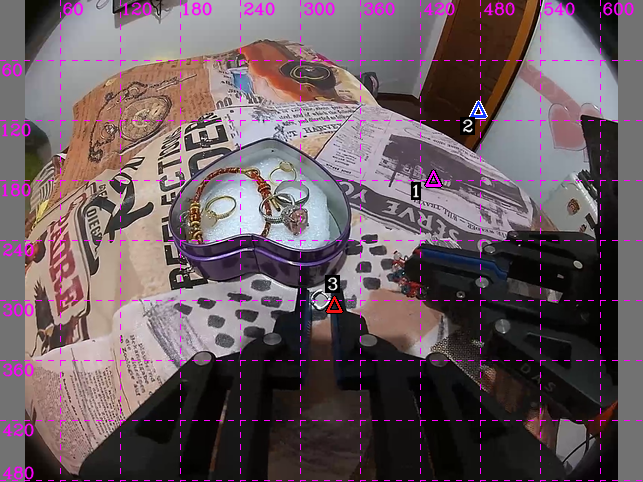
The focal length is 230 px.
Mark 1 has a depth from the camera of 0.193 m.
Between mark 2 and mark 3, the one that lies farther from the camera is mark 2.
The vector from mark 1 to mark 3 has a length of 0.160 m.
